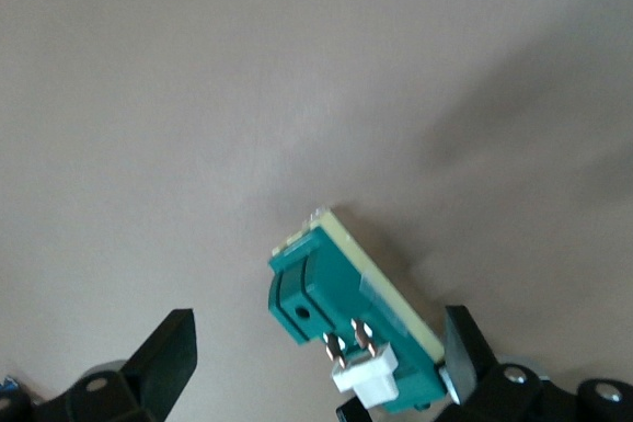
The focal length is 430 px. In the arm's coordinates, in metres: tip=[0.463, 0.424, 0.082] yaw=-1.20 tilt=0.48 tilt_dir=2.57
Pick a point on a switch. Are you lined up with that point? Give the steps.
Switch: at (330, 296)
Spot straight below the gripper: (386, 214)
Error right in the picture: about -0.016 m
Error up in the picture: about -0.028 m
Picture right, in the arm's axes = (cos(yaw), sin(yaw)) = (cos(-1.20), sin(-1.20)) = (0.362, -0.932)
Picture up, in the arm's axes = (-sin(yaw), cos(yaw)) = (0.932, 0.362)
Move = error right * picture right + error up * picture up = -0.016 * (0.362, -0.932) + (-0.028) * (0.932, 0.362) = (-0.032, 0.005) m
Target = tip + move = (0.463, 0.424) + (-0.032, 0.005) = (0.431, 0.429) m
Distance to move = sqrt((-0.032)^2 + 0.005^2) = 0.032 m
Lined up (within 0.02 m)? 0.032 >= 0.02, so no
